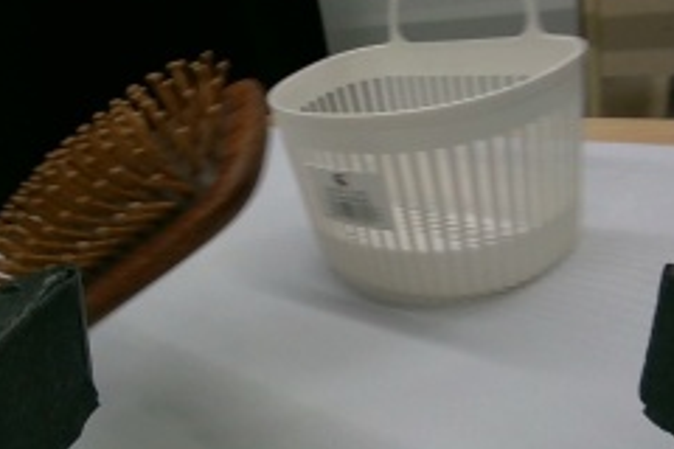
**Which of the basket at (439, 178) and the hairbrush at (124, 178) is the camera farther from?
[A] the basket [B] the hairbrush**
[A]

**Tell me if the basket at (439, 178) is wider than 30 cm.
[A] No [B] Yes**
[A]

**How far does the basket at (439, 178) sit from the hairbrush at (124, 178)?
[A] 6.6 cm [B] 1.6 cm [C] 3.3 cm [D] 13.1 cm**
[D]

